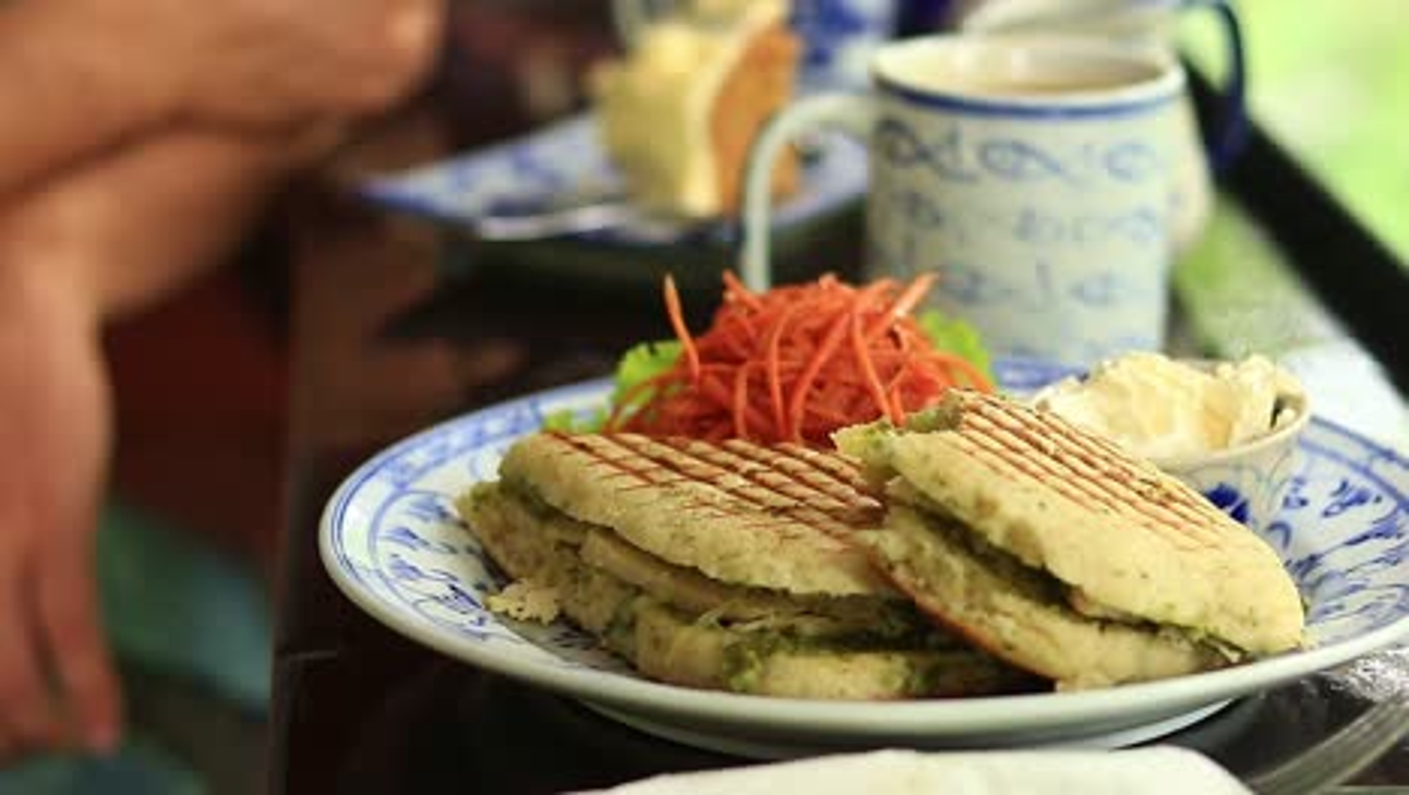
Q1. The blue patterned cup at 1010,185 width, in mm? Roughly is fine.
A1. About 82 mm across.

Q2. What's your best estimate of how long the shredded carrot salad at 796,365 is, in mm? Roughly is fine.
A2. I'd guess 85 mm.

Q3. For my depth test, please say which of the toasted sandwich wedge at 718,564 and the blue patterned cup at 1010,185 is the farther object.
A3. The blue patterned cup is further.

